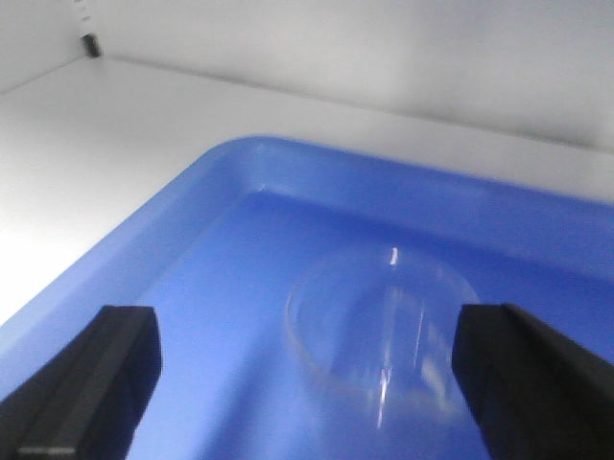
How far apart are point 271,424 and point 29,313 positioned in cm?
11.5

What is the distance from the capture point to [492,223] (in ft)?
0.861

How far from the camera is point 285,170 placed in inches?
11.89

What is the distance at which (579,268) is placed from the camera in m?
0.249

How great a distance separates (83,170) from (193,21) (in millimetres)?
189

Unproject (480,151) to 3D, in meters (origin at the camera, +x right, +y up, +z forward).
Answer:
(0.124, 0.045, 0.341)

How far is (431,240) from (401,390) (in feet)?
0.305

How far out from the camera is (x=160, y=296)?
249 mm

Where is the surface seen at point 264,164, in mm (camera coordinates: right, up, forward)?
(-27, 32, 304)

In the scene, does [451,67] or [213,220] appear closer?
[213,220]

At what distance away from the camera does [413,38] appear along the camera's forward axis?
0.363 m

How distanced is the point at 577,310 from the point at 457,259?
6.0 cm

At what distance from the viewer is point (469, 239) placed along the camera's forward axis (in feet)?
0.875

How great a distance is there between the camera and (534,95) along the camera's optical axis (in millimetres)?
346

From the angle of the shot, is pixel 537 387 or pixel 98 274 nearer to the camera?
pixel 537 387

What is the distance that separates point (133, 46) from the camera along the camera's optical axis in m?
0.509

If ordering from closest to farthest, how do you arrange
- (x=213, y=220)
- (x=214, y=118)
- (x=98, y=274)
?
(x=98, y=274) → (x=213, y=220) → (x=214, y=118)

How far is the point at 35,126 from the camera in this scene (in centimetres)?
41.4

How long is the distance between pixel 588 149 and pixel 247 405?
11.59 inches

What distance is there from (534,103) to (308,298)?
23.3cm

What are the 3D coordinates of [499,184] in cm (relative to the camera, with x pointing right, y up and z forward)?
(10.4, 1.6, 25.7)

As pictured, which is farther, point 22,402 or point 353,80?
point 353,80

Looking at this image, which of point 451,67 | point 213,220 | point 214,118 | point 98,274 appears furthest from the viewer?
point 214,118
